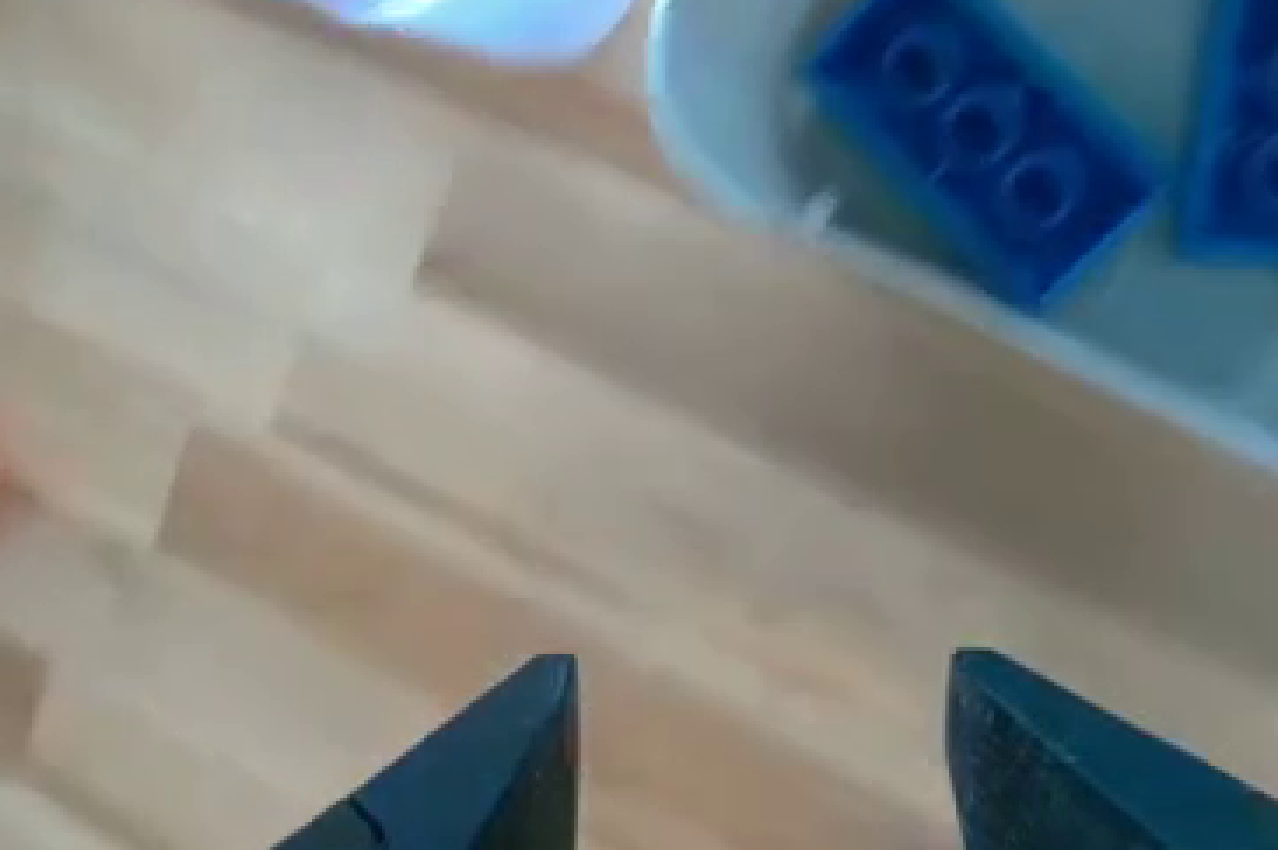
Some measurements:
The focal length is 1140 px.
### Before the grasp: does the blue block seen at 964,110 fit within a 7.1 centimetres grip aperture? Reply YES or NO.
YES

### From the image, estimate how long the blue block seen at 964,110 really is. In centimeters, please. A rough figure will do.
It measures roughly 6 centimetres.

